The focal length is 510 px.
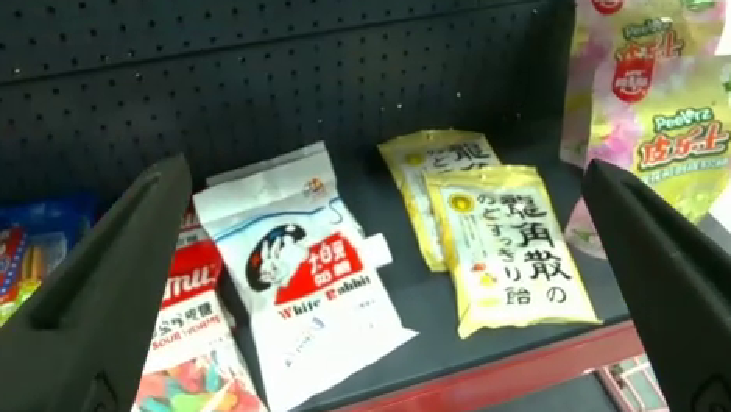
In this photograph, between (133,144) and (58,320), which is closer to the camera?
(58,320)

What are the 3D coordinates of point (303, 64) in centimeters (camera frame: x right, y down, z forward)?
(-6.2, -14.3, 51.3)

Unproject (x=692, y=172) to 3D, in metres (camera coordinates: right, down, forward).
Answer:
(0.302, -0.031, 0.474)

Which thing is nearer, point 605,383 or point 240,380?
point 240,380

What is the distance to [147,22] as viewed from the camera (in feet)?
1.428

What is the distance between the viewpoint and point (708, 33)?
0.548m

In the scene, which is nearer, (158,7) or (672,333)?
(672,333)

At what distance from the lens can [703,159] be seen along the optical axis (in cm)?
46.7

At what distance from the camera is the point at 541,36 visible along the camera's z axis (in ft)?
1.913

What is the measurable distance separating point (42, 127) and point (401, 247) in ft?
1.197

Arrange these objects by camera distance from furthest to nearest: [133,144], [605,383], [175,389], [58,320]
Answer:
[605,383], [133,144], [175,389], [58,320]

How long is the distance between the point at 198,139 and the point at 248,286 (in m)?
0.179

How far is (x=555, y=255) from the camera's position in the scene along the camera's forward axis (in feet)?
1.657

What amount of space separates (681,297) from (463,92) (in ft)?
1.764

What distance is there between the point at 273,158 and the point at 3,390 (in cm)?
52.2

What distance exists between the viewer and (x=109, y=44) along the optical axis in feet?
1.437

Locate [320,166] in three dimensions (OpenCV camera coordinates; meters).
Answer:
(-0.045, -0.040, 0.520)

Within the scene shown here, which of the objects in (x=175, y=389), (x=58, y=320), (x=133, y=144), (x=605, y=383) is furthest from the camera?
(x=605, y=383)

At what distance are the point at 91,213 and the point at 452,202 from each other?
376mm

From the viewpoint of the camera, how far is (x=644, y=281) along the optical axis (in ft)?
0.348

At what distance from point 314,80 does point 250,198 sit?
142 mm

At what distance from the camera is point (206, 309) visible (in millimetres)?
423

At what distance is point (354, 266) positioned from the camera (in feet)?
1.528
